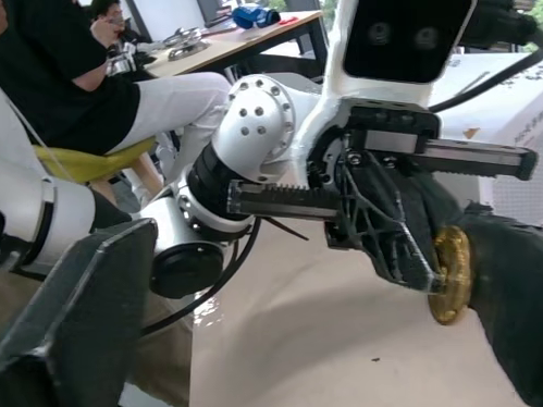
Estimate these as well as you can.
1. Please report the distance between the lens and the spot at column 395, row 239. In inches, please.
4.2
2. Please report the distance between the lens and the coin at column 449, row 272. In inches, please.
3.7
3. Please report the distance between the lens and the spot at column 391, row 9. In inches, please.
5.9
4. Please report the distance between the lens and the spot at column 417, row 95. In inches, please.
6.9
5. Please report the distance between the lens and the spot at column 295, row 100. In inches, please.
11.1
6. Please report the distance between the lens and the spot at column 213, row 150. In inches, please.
11.9
